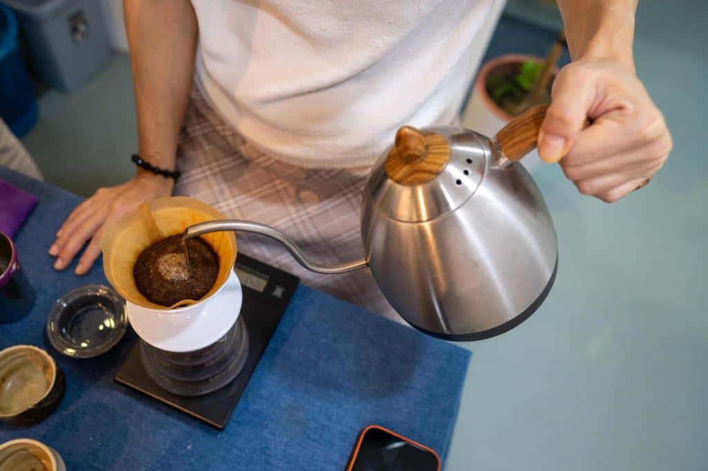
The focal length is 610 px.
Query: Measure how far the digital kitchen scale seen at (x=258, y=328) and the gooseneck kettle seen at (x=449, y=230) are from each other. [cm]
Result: 26.2 cm.
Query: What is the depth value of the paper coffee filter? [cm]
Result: 50.9 cm.
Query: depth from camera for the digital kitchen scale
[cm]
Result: 59.3 cm.
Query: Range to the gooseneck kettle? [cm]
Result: 40.3 cm.
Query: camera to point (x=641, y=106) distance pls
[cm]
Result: 40.0 cm.
